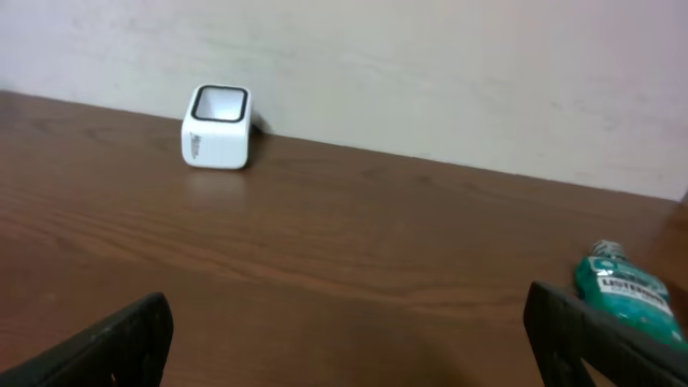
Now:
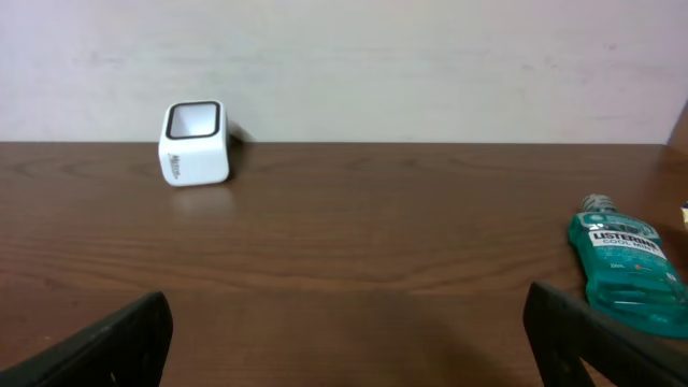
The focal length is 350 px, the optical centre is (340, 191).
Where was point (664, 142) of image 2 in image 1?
[678, 199]
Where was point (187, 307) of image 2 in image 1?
[190, 288]
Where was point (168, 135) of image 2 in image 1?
[193, 115]
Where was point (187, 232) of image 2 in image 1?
[198, 213]
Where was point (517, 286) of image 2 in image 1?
[518, 319]
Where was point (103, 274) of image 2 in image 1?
[111, 242]
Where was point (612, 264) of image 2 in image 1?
[617, 313]
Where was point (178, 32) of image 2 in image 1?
[218, 16]
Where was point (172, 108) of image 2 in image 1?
[201, 88]
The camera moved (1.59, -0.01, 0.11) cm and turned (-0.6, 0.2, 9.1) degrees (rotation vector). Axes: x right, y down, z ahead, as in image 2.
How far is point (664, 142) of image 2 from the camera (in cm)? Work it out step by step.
Same point in image 1: (678, 199)
Lens distortion: small
Without the rotation = (678, 199) rotated by (0.6, -0.2, -9.1) degrees = (673, 142)
Disparity in x = 673 - 664 = 9 px, too small to triangulate
Depth ≈ 57.4 cm
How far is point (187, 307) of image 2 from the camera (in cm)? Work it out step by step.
Same point in image 1: (190, 288)
Lens distortion: small
Without the rotation = (190, 288) rotated by (0.6, -0.2, -9.1) degrees = (206, 307)
Disparity in x = 206 - 187 = 19 px
Pixels from centre = 206 - 340 = -134 px
Depth = (focal length * move right - pixels from centre * move ahead) / disparity = (350 * 1.59 - (-134) * 0.11) / 19 = (556.5 - (-14.74)) / 19 = 571.24 / 19 = 30.1 cm
